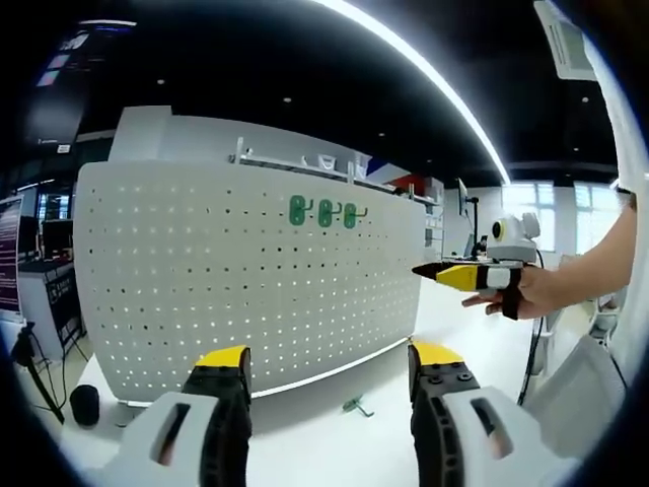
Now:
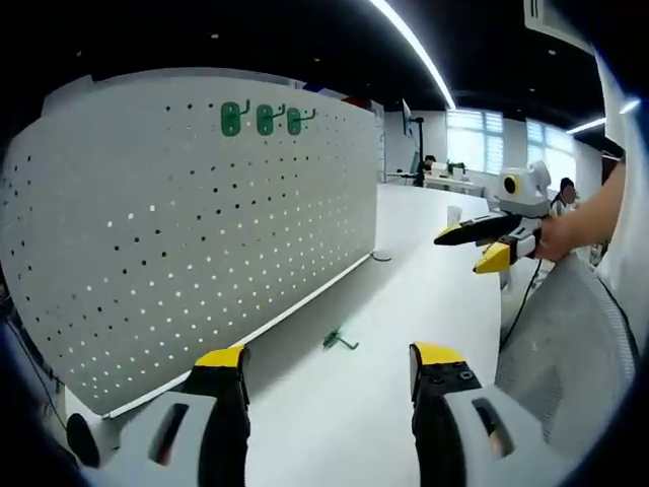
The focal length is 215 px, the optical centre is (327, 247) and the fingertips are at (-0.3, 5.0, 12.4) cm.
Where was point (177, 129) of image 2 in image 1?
[252, 210]
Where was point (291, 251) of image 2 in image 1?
[334, 326]
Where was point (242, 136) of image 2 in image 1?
[306, 226]
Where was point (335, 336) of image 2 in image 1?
[355, 403]
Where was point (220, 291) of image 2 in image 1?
[250, 335]
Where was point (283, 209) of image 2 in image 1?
[332, 290]
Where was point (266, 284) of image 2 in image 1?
[306, 348]
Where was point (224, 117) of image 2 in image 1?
[292, 208]
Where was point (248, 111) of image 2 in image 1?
[312, 207]
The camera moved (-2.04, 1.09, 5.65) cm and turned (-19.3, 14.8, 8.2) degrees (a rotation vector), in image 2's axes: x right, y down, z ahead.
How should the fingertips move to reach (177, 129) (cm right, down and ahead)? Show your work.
Match in image 1: (252, 210)
Lens distortion: too large to triangulate
Estimated depth: about 15.6 cm
Right of the camera: about -15.4 cm
Down from the camera: about -12.2 cm
Offset = (right, down, depth) - fingertips = (-15.4, -12.2, 15.6) - (-0.3, 5.0, 12.4) = (-15.1, -17.2, 3.2) cm
Would the fingertips close on that exact spot? no
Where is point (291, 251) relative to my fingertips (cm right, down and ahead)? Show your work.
Match in image 1: (334, 326)
Lens distortion: small
Without the rotation = (334, 326) rotated by (19.3, -14.8, -8.2) degrees = (284, 253)
Disparity in x = 284 - 291 = -7 px, too small to triangulate
Estimated depth: about 33.6 cm
Right of the camera = (x - centre x) * depth / focal length = (291 - 327) * 33.6 / 215 = -5.6 cm
Down from the camera = (y - centre y) * depth / focal length = (251 - 247) * 33.6 / 215 = 0.6 cm
Offset = (right, down, depth) - fingertips = (-5.6, 0.6, 33.6) - (-0.3, 5.0, 12.4) = (-5.3, -4.4, 21.2) cm
Would the fingertips close on that exact spot? no
